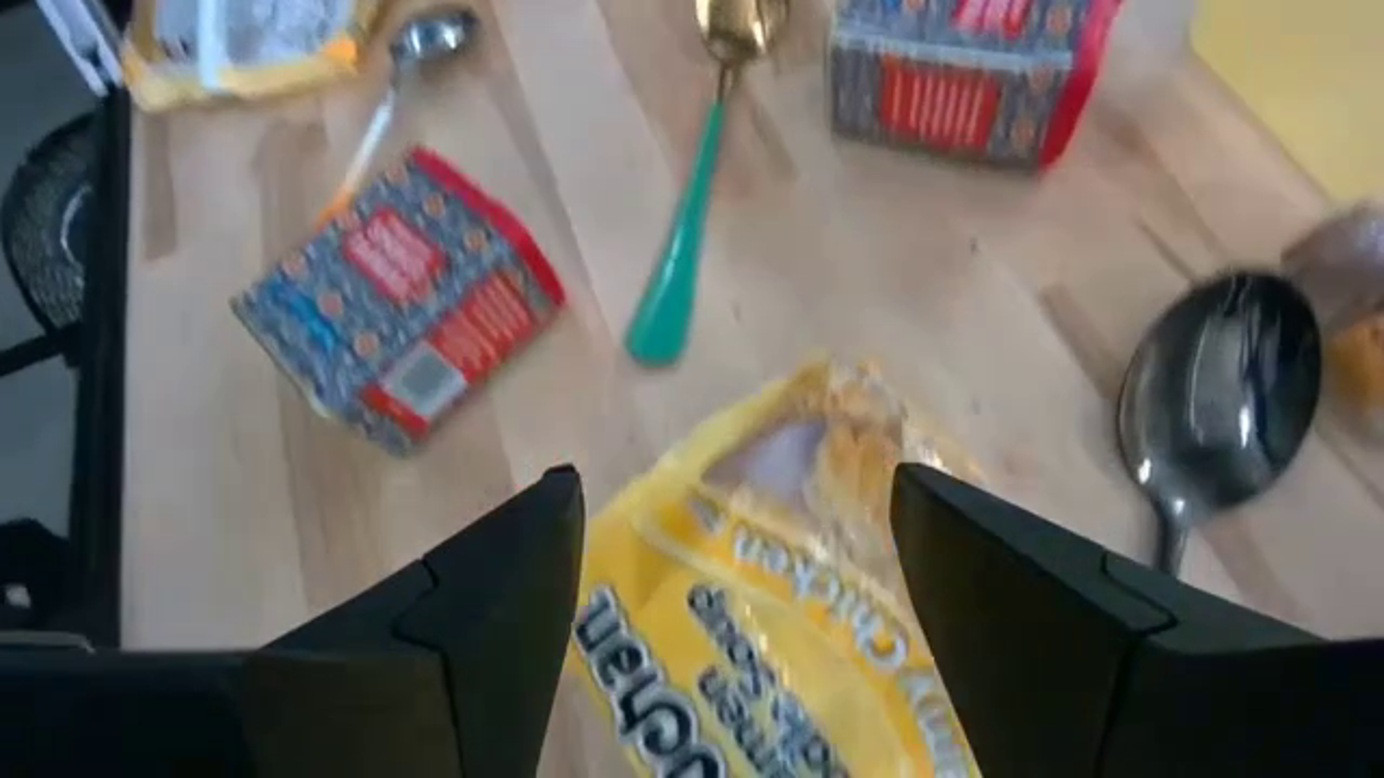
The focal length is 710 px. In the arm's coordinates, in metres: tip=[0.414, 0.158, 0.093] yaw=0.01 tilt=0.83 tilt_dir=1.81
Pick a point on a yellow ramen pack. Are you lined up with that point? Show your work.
Yellow ramen pack: at (770, 595)
Where the gripper would land if it went straight down: (796, 576)
Error right in the image ≈ -0.007 m
Error up in the image ≈ -0.004 m
Image right, in the arm's axes = (cos(yaw), sin(yaw)) = (cos(0.01), sin(0.01)) = (1.000, 0.010)
Image up, in the arm's axes = (-sin(yaw), cos(yaw)) = (-0.010, 1.000)
Move = error right × image right + error up × image up = -0.007 × (1.000, 0.010) + (-0.004) × (-0.010, 1.000) = (-0.007, -0.004) m
New position = tip + move = (0.414, 0.158) + (-0.007, -0.004) = (0.407, 0.154) m
Length of the move = √((-0.007)² + (-0.004)²) = 0.008 m
Lined up (within 0.02 m)? 0.008 < 0.02, so yes
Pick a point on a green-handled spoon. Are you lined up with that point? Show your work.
Green-handled spoon: at (690, 217)
Where the gripper would land if it went straight down: (796, 576)
Error right in the image ≈ -0.034 m
Error up in the image ≈ 0.136 m
Image right, in the arm's axes = (cos(yaw), sin(yaw)) = (cos(0.01), sin(0.01)) = (1.000, 0.010)
Image up, in the arm's axes = (-sin(yaw), cos(yaw)) = (-0.010, 1.000)
Move = error right × image right + error up × image up = -0.034 × (1.000, 0.010) + 0.136 × (-0.010, 1.000) = (-0.035, 0.136) m
New position = tip + move = (0.414, 0.158) + (-0.035, 0.136) = (0.379, 0.294) m
Length of the move = √((-0.035)² + 0.136²) = 0.140 m
Lined up (within 0.02 m)? 0.140 ≥ 0.02, so no
